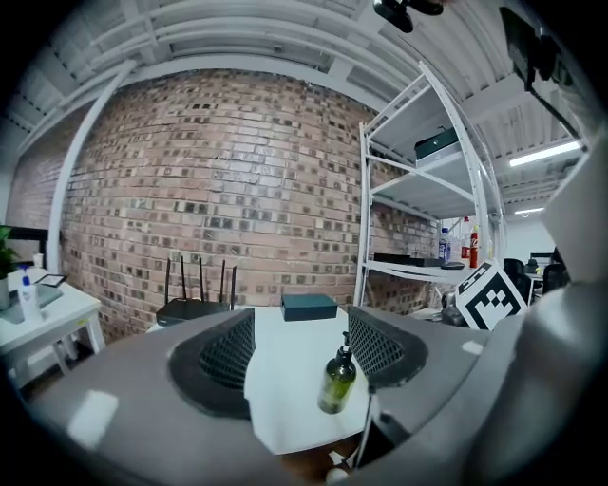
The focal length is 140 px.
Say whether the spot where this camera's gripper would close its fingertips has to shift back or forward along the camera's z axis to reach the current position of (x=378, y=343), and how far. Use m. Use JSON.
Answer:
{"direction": "back", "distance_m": 0.050}

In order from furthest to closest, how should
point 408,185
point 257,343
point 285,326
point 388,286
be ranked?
point 388,286
point 408,185
point 285,326
point 257,343

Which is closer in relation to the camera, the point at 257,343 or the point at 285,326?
the point at 257,343

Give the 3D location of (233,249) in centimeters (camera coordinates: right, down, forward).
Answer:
(-32.9, 4.0, 62.4)

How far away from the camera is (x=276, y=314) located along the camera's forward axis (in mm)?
586

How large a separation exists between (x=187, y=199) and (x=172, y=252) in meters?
0.260

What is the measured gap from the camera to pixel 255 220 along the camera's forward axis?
0.657m

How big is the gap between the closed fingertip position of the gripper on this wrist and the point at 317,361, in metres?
0.352

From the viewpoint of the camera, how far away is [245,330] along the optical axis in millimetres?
79

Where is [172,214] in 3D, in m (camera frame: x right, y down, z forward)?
(-0.632, -0.127, 0.540)

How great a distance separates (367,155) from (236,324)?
39.65 inches

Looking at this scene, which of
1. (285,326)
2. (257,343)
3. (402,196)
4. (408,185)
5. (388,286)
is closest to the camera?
(257,343)

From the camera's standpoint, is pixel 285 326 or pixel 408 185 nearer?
pixel 285 326

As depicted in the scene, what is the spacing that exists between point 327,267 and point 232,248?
1.598 ft

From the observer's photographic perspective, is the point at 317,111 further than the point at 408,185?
Yes

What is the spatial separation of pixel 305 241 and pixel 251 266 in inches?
11.45

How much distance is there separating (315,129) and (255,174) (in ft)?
1.636

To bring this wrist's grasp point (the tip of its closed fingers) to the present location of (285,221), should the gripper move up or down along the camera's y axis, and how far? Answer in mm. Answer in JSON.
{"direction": "up", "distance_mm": 147}

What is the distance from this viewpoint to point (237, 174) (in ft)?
2.088

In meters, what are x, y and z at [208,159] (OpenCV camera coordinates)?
(-0.486, -0.411, 0.593)

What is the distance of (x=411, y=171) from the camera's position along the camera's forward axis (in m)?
0.479

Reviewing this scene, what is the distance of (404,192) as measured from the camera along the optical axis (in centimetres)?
69.6

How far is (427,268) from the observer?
44.4 centimetres

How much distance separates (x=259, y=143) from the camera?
0.671 metres

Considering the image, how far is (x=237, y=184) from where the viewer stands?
63.6 cm

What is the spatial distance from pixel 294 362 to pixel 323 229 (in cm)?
59.9

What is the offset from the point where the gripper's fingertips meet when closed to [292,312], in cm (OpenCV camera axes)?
(-5.7, 23.9, 43.1)
